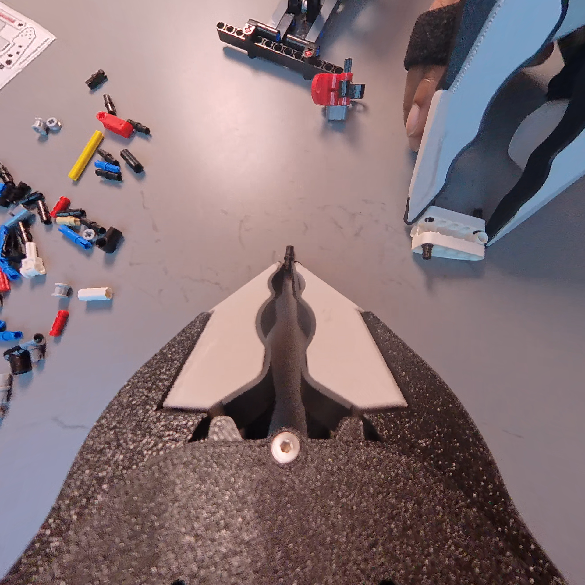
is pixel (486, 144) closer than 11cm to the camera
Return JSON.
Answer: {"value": false}
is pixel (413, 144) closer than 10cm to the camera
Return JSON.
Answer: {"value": false}
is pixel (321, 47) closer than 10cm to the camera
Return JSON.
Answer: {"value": false}
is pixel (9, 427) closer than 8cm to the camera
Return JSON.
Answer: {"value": false}
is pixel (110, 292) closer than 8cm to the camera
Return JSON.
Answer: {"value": false}
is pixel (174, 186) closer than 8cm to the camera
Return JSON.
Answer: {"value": false}
